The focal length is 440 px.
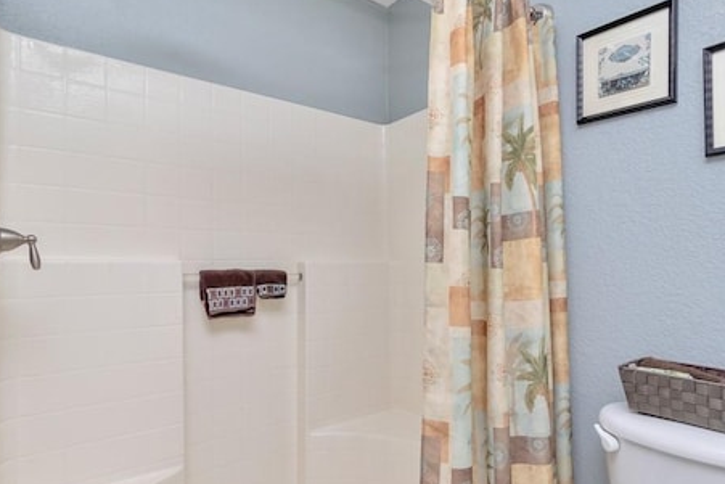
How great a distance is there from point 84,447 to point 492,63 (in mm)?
1607

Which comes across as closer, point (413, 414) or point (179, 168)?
point (179, 168)

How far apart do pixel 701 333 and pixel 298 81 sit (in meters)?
1.73

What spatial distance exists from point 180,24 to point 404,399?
5.79ft

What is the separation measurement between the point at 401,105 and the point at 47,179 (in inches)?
56.1

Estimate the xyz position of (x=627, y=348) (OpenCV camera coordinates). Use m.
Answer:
(0.72, 0.29, 1.14)

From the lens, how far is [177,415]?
1.53 m

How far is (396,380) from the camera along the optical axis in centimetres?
204

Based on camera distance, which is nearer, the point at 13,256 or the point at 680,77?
the point at 680,77

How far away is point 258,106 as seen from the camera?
1.84m

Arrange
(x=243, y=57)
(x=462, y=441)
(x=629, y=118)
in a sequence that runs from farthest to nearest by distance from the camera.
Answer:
(x=243, y=57), (x=629, y=118), (x=462, y=441)

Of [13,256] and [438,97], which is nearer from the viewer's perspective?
[438,97]

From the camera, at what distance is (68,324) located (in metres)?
1.37

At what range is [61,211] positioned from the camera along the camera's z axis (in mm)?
1424

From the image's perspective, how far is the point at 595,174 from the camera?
4.05 ft

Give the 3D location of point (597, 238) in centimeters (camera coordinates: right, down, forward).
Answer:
(67, -1, 122)

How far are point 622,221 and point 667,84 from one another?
1.16ft

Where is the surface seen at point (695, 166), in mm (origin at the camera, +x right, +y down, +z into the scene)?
(819, -184, 1042)

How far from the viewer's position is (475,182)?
1.17 m

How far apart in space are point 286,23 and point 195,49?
1.42ft

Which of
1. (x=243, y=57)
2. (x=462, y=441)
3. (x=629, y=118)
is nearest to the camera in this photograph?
(x=462, y=441)

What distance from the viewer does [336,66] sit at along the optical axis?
211cm

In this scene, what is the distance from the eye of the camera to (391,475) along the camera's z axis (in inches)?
68.0
